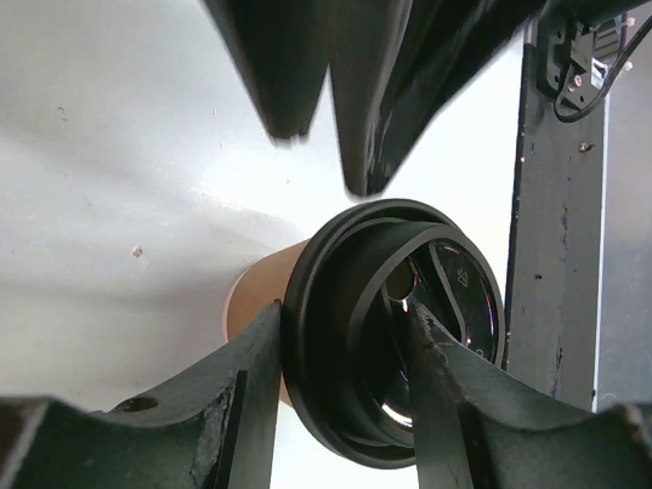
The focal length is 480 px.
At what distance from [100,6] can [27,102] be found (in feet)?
0.17

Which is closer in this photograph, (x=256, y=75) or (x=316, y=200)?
(x=256, y=75)

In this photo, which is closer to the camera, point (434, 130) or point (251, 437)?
point (251, 437)

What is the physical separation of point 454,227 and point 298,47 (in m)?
0.07

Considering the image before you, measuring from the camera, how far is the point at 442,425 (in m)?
0.09

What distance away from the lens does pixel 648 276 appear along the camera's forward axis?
1.491ft

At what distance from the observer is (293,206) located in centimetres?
24.5

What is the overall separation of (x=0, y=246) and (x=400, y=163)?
147 millimetres

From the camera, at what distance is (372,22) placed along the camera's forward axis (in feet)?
0.27

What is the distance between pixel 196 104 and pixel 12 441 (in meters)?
0.21

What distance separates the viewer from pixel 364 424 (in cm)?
13.4

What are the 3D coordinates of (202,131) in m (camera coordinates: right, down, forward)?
(-0.057, -0.052, 0.223)

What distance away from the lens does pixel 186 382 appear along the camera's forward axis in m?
0.09

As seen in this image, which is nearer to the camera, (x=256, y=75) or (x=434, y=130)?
(x=256, y=75)

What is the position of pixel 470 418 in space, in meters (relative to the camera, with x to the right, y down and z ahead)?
(0.021, 0.025, 0.067)

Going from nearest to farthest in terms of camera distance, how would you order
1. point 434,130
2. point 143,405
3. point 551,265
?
1. point 143,405
2. point 434,130
3. point 551,265

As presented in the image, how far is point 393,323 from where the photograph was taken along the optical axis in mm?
139

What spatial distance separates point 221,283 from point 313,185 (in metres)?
0.07

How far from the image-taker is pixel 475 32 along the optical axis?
0.11m

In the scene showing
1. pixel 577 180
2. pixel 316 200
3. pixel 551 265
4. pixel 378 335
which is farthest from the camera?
pixel 577 180

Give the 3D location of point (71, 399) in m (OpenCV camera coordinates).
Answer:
(-0.097, 0.060, 0.183)

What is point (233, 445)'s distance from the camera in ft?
0.26

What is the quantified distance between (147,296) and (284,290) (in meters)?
0.08
